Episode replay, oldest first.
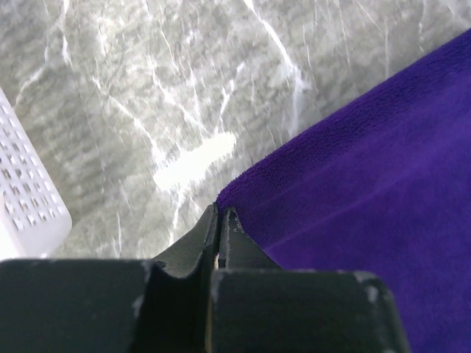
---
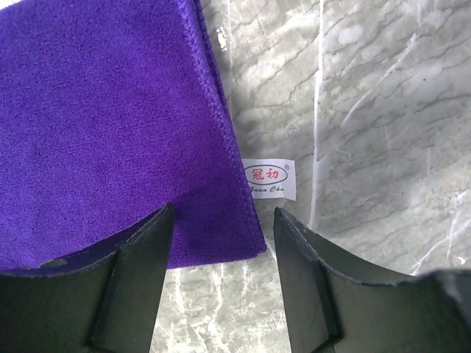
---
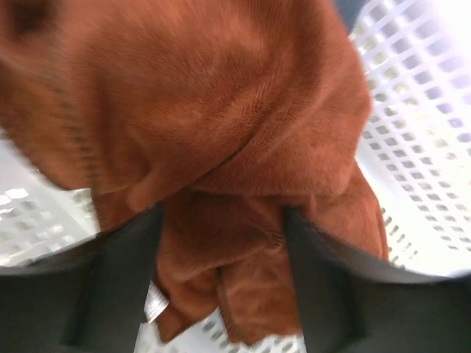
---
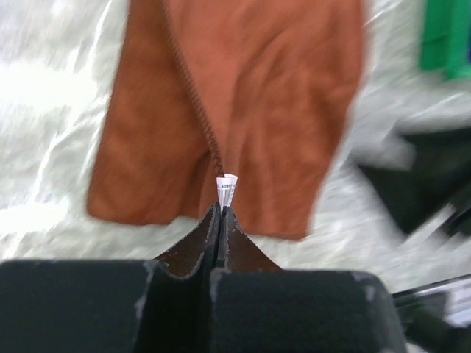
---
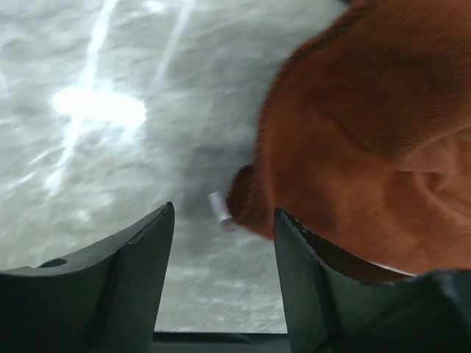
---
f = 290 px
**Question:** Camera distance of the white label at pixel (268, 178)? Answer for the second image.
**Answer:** Approximately 15.4cm

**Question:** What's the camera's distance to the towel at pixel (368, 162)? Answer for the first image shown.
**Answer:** Approximately 19.8cm

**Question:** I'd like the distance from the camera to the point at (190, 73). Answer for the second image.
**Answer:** Approximately 12.4cm

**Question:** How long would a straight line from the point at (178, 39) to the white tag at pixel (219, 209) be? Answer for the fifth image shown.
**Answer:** Approximately 9.2cm

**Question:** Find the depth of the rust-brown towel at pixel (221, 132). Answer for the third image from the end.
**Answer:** Approximately 10.7cm

